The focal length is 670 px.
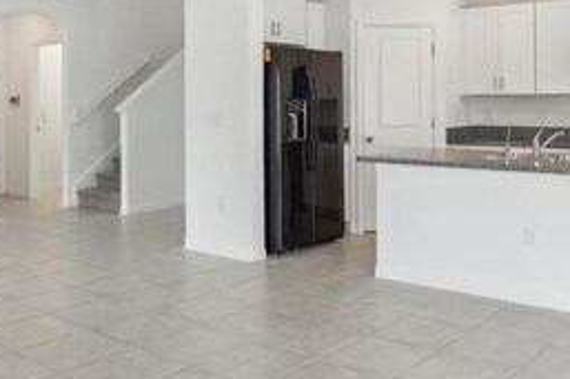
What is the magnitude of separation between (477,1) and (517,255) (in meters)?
3.47

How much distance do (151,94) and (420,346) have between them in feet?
18.3

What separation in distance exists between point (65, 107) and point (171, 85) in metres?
1.29

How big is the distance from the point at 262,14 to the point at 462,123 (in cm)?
253

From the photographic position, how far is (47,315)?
441 cm

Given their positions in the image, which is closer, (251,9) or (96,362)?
(96,362)

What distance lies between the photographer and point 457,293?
4540mm

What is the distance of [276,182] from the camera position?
18.5 feet

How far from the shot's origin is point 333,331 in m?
3.92

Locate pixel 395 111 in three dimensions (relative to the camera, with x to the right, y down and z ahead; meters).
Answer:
(1.08, -0.76, 6.38)

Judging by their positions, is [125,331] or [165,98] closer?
[125,331]

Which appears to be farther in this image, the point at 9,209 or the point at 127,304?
the point at 9,209

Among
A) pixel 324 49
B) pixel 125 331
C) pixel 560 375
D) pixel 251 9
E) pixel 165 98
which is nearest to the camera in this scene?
pixel 560 375

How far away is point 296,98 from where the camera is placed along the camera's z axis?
5653mm

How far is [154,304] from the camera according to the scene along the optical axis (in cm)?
455

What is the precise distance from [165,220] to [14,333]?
3588 millimetres

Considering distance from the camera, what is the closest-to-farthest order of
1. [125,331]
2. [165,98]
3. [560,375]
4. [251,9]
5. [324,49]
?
[560,375]
[125,331]
[251,9]
[324,49]
[165,98]

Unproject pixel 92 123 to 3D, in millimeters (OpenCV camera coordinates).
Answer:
(-2411, -882, 8828)

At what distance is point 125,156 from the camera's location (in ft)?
26.3

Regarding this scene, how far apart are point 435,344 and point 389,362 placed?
35 cm

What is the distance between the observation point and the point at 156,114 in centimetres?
838

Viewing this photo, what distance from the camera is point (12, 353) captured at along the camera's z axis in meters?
3.81

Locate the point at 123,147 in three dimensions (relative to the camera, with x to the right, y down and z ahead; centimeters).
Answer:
(-182, -52, 797)
